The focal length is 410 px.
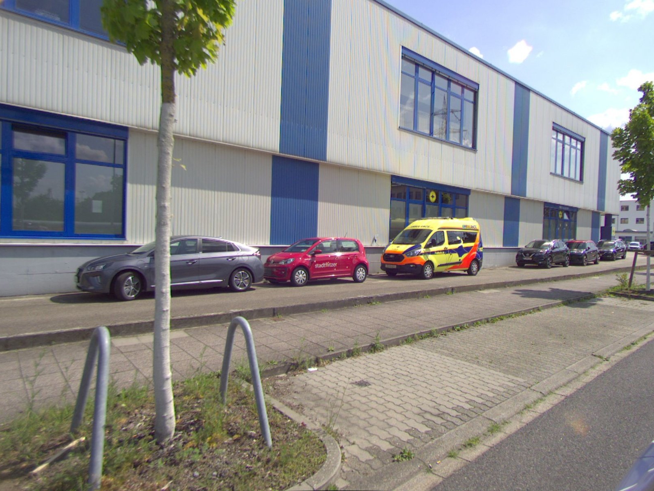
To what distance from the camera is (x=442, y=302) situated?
28.1ft

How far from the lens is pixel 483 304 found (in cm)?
847

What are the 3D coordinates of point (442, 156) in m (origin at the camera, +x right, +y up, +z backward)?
(5.50, 4.04, -19.00)

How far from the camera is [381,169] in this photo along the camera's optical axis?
1643cm

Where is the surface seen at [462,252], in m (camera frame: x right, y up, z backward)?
(5.58, -0.26, -16.56)

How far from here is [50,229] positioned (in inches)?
395

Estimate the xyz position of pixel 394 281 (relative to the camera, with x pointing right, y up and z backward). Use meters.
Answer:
(2.32, -1.18, -13.82)

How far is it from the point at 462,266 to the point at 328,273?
22.3 ft

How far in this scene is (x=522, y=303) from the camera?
8840 mm

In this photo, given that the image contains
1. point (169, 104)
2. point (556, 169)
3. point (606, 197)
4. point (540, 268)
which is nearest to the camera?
point (169, 104)

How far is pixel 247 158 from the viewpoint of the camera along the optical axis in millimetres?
13109

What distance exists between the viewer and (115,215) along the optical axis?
10.9 m

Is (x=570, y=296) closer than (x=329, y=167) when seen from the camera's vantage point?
Yes

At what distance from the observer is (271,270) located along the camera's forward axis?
1228 cm

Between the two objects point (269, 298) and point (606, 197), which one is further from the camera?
point (606, 197)

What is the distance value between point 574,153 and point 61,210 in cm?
3481

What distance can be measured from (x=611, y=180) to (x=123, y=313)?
129 feet

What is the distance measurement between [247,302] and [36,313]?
3.75m

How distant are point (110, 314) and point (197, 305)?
1.64 metres

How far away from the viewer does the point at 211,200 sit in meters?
12.4

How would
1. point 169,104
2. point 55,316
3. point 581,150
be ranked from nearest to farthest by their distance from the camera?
1. point 169,104
2. point 55,316
3. point 581,150

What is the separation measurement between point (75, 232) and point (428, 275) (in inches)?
441

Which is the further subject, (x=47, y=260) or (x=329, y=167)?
(x=329, y=167)
